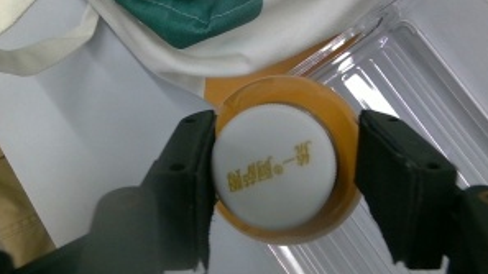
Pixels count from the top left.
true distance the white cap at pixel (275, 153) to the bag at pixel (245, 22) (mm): 115
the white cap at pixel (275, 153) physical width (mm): 25
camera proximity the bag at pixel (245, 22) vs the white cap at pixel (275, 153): white cap
